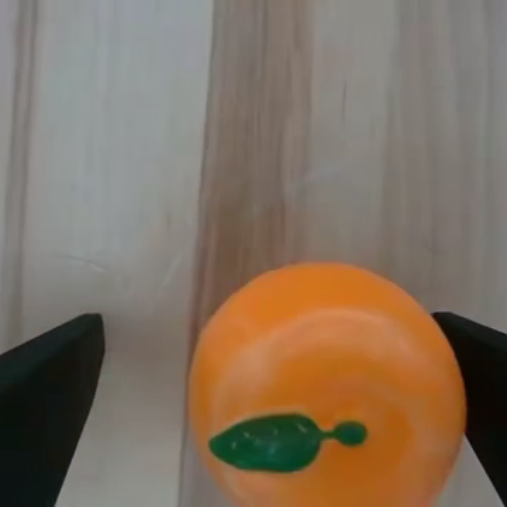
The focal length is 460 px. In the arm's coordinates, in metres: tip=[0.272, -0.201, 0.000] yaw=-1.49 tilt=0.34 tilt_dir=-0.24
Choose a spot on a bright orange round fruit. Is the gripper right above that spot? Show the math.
Bright orange round fruit: pixel (323, 380)
Going straight down, the gripper lands at: (271, 337)
Offset right in the picture ≈ 0.003 m
Offset up in the picture ≈ -0.001 m
Picture right, in the arm's axes = (cos(yaw), sin(yaw)) = (cos(-1.49), sin(-1.49)) = (0.081, -0.997)
Picture up, in the arm's axes = (-sin(yaw), cos(yaw)) = (0.997, 0.081)
Move = offset right × picture right + offset up × picture up = 0.003 × (0.081, -0.997) + (-0.001) × (0.997, 0.081) = (-0.001, -0.003) m
Target = tip + move = (0.272, -0.201) + (-0.001, -0.003) = (0.271, -0.204) m
Distance to move = √((-0.001)² + (-0.003)²) = 0.003 m
Lined up (within 0.02 m)? 0.003 < 0.02, so yes
